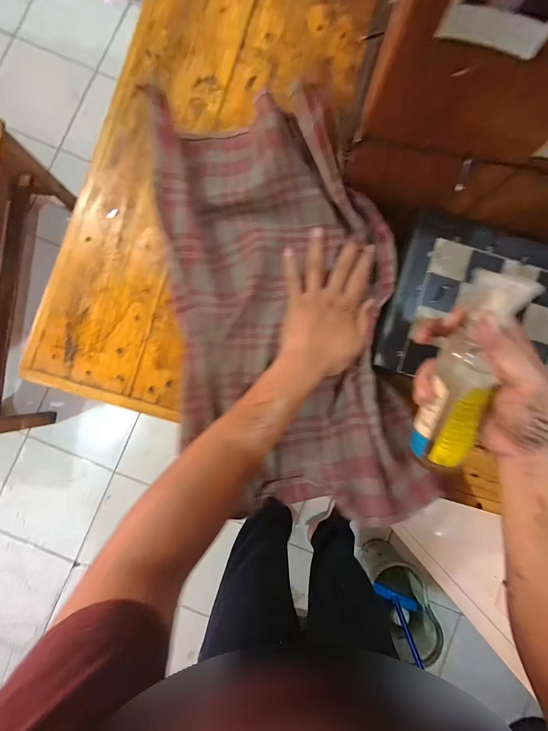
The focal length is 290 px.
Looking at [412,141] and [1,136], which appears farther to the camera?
[1,136]

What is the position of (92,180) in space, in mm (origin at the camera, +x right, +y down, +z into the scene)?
(-232, -236, 365)

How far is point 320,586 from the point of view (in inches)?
32.86

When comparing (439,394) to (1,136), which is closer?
(439,394)

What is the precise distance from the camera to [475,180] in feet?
0.882

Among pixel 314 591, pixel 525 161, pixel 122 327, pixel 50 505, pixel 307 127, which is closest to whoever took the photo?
pixel 525 161

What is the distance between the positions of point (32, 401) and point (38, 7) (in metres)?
1.763

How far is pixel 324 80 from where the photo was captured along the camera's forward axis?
36.6 cm

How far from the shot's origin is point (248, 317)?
0.338 metres

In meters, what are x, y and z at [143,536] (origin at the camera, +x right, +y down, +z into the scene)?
(-0.109, 0.142, 0.238)

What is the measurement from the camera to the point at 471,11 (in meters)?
0.166

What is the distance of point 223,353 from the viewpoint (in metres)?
0.329

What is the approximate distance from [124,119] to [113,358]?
0.310 meters

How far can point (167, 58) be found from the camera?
374 mm

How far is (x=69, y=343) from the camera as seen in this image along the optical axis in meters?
0.351

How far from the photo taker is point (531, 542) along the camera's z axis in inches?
9.44

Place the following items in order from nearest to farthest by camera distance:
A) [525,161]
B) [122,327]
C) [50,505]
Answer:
[525,161], [122,327], [50,505]

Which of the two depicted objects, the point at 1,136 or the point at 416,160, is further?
the point at 1,136

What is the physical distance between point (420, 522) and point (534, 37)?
1090 mm

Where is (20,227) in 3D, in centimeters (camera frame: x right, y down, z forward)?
(-96.4, -52.5, 108.9)

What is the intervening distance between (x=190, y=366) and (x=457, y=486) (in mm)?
364

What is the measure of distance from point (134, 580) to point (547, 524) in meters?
0.331

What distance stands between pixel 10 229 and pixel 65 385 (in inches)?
44.68
